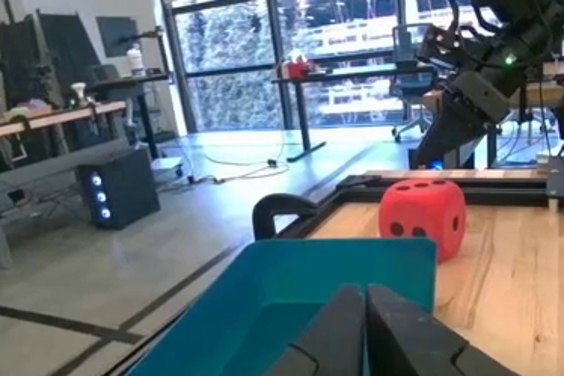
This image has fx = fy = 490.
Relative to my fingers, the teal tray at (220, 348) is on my left.
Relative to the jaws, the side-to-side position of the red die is 97 mm to the right.
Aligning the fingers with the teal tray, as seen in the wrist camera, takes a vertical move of 191 mm down.
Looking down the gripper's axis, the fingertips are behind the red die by 414 mm.
